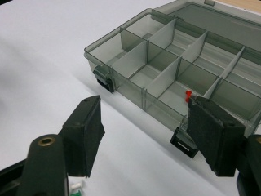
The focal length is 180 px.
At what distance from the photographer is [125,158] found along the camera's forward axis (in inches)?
7.00

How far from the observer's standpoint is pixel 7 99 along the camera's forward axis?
0.23 meters

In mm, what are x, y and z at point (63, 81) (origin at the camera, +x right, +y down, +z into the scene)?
(-93, -23, 243)

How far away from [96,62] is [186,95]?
0.375ft

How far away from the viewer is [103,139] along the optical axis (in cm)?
19.1

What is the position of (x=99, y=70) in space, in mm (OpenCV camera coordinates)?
(-35, -32, 206)

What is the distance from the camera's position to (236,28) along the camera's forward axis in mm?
289

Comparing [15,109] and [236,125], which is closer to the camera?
[236,125]

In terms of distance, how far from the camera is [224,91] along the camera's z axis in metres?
0.19

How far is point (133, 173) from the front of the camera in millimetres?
169

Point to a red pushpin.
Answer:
[188, 96]

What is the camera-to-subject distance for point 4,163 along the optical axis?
18.1 cm

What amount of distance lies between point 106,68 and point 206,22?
0.21 metres

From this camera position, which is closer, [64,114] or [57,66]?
[64,114]

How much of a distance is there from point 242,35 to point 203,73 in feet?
0.49

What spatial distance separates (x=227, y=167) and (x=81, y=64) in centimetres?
23.5

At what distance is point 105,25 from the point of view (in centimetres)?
31.9

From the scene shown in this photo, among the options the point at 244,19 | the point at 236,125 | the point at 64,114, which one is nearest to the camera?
the point at 236,125
